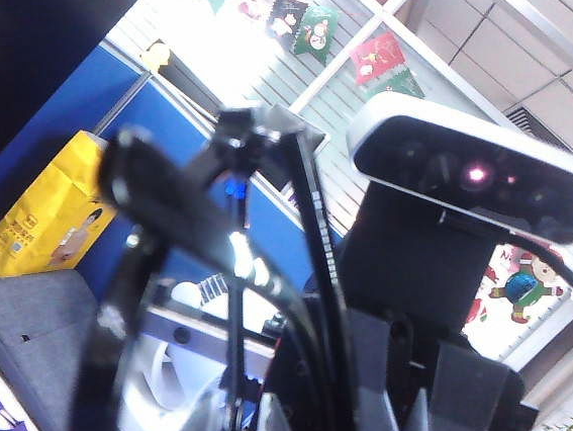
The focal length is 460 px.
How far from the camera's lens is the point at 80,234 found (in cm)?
78.7

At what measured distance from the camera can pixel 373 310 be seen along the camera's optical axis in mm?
153

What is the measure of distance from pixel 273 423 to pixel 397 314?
79 mm

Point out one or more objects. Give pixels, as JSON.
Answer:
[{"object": "glasses", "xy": [202, 306]}]

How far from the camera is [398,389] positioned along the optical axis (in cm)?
14.0

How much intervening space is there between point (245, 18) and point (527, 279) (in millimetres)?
1562

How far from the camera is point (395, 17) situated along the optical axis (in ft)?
6.832

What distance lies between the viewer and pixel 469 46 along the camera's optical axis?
2357 millimetres

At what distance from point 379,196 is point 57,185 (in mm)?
680

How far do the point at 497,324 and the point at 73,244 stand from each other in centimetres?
158.3

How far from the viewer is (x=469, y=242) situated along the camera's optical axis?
0.154 metres

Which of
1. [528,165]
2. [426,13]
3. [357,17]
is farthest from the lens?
[426,13]

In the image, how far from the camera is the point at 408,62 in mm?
2011

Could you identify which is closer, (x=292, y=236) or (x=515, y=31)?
(x=292, y=236)

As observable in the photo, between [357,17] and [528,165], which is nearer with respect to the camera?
[528,165]

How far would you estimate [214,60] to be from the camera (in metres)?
2.020

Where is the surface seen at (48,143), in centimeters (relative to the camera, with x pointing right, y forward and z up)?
(-40.2, 77.3, 12.2)

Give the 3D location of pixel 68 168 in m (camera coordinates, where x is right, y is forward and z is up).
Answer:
(-0.339, 0.713, 0.073)
